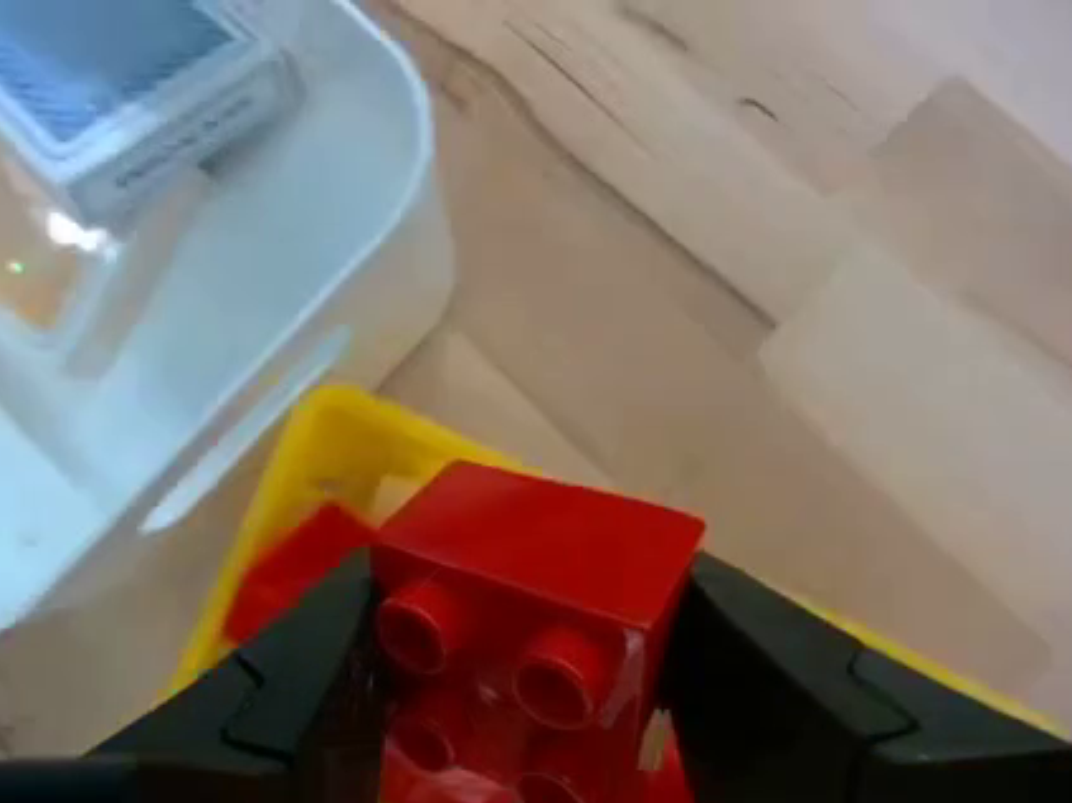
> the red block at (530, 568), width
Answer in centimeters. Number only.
2.9
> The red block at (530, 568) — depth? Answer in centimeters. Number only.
8.5
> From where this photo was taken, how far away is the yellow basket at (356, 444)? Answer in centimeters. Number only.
16.6
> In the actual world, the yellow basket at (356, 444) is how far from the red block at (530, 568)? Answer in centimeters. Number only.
8.7
